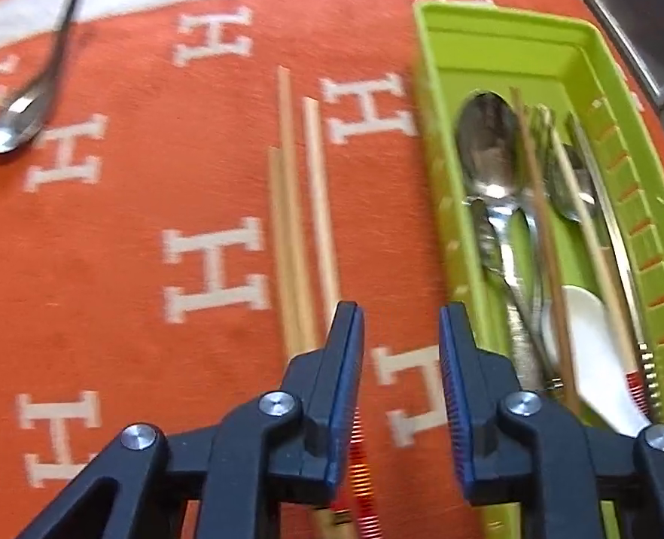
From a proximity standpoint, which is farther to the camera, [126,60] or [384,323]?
[126,60]

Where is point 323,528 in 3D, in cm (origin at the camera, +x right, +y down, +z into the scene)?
(-0.7, 10.7, 17.0)

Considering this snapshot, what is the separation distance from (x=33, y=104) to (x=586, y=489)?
301 millimetres

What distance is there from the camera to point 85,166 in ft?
0.720

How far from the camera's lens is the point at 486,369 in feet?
0.303

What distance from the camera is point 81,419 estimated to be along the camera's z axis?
0.182m

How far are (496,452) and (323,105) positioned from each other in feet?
0.681

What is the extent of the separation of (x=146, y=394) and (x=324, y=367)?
126 mm

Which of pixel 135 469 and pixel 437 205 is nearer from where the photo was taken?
pixel 135 469

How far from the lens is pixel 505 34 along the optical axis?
0.226 metres

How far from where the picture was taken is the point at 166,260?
8.17 inches

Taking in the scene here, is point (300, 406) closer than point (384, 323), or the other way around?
point (300, 406)

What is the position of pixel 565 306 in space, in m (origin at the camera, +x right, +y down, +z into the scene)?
(0.101, 0.019, 0.185)

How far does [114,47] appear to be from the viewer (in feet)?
0.807

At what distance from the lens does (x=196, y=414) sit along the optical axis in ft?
0.614

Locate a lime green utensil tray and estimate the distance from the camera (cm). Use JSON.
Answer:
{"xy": [494, 37], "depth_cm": 22.8}

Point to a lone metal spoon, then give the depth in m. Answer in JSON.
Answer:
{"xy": [30, 101], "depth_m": 0.223}

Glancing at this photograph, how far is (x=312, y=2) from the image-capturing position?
0.265 metres

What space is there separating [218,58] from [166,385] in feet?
0.593
